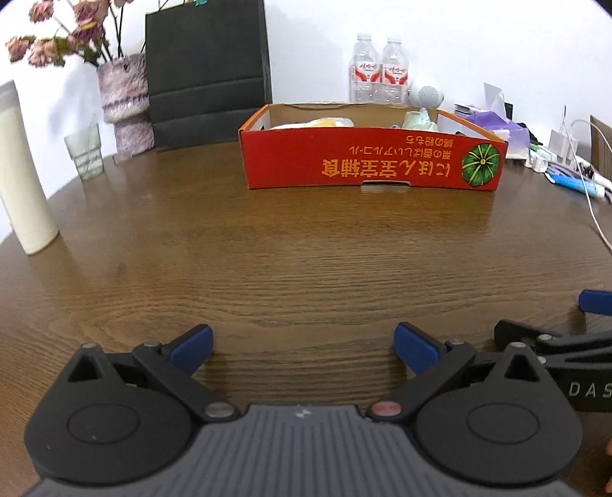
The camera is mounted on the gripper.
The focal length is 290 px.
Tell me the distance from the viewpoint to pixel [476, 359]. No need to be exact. 3 in.
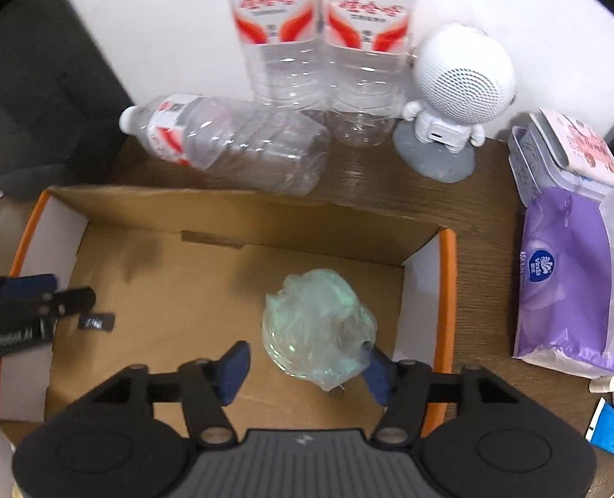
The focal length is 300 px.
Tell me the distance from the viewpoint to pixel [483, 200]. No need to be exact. 9 in.
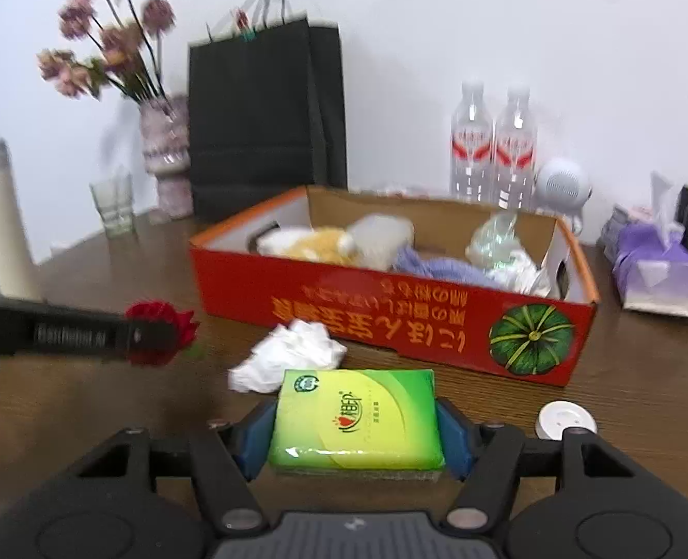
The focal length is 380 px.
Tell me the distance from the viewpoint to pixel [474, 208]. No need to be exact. 16 in.
